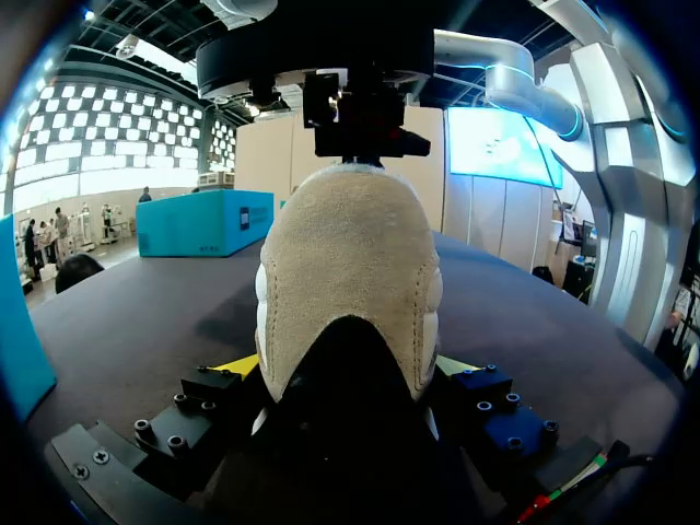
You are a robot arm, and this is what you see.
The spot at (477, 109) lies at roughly 1.45 meters from the camera.
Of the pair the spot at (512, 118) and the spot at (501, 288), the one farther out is the spot at (512, 118).
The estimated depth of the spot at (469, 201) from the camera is 2.01 meters.
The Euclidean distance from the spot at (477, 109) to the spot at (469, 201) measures 0.93 meters.
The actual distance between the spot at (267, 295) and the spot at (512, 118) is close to 2.23 meters.
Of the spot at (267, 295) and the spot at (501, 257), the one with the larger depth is the spot at (501, 257).
